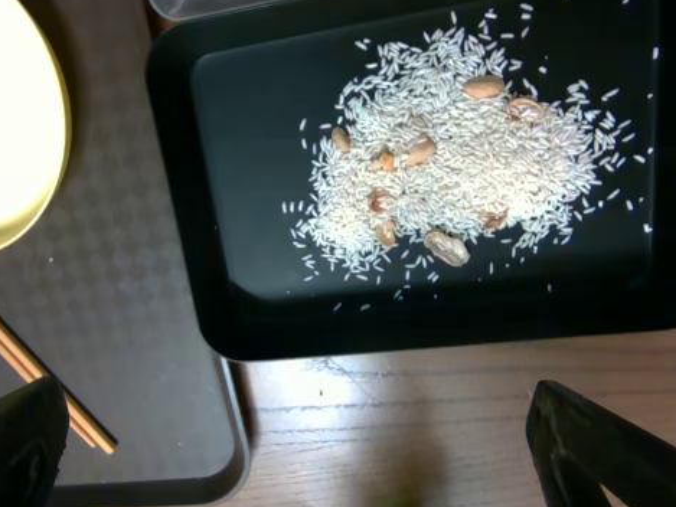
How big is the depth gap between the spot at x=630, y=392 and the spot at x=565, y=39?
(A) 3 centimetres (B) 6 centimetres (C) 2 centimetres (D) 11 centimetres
B
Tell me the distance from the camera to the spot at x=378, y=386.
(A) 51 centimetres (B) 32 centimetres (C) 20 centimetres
B
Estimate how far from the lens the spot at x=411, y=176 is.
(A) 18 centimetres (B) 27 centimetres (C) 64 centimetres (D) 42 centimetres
B
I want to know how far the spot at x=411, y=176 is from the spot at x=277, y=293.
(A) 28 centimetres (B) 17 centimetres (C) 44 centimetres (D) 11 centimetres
D
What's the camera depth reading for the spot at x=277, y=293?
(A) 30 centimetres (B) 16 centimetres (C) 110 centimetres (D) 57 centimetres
A
